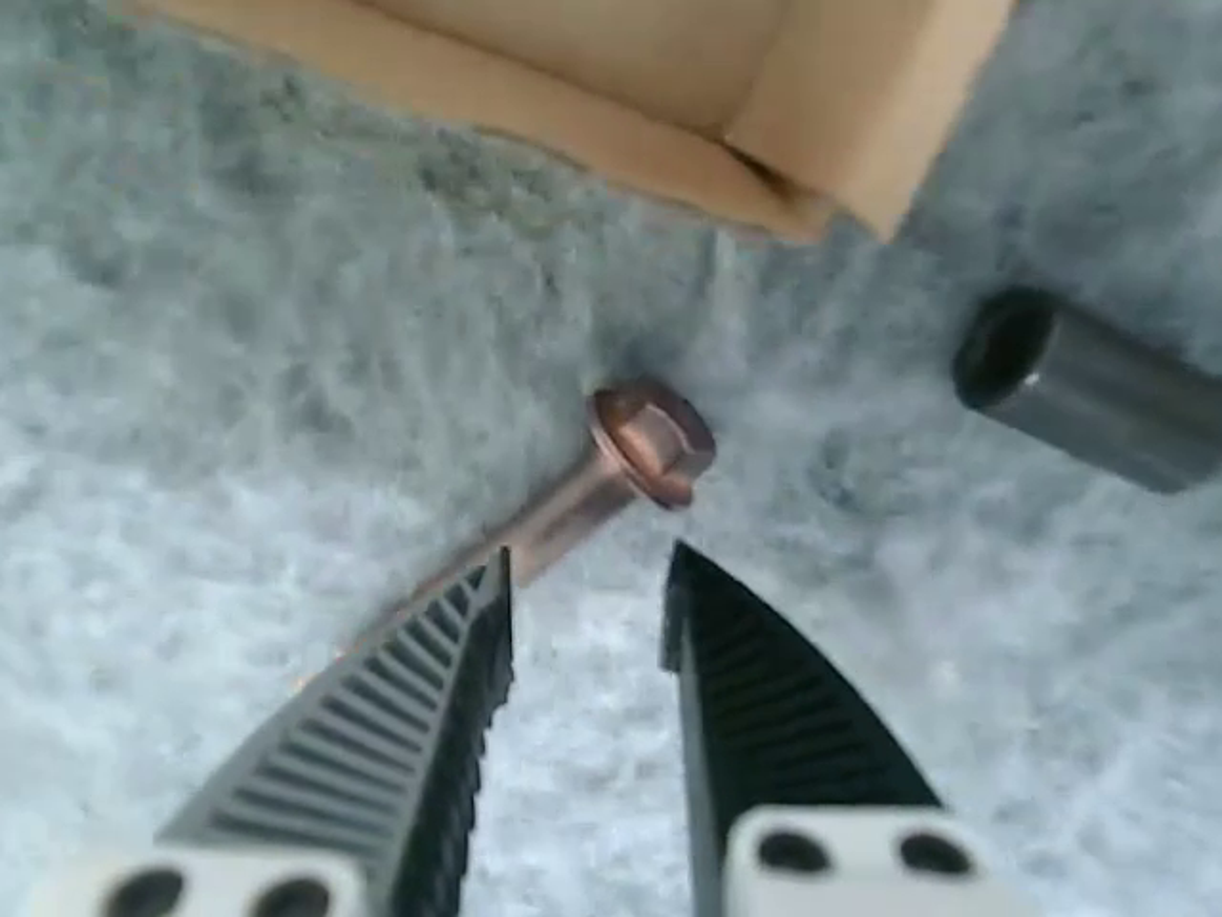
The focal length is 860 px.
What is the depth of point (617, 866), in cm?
17.2
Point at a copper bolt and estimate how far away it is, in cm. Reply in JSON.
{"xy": [623, 469], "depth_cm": 12.5}
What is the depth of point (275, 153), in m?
0.115
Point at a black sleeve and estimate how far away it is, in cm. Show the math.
Pixel: (1089, 392)
Opposite edges: (1066, 451), (1123, 330)
Span in pixels = √((1123 − 1066)² + (451 − 330)²) = 134 px
Physical span ≈ 1.8 cm
Distance from the camera = focal length × physical span / span in pixels = 860 × 1.8 / 134 = 11.6 cm
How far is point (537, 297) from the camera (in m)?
0.125
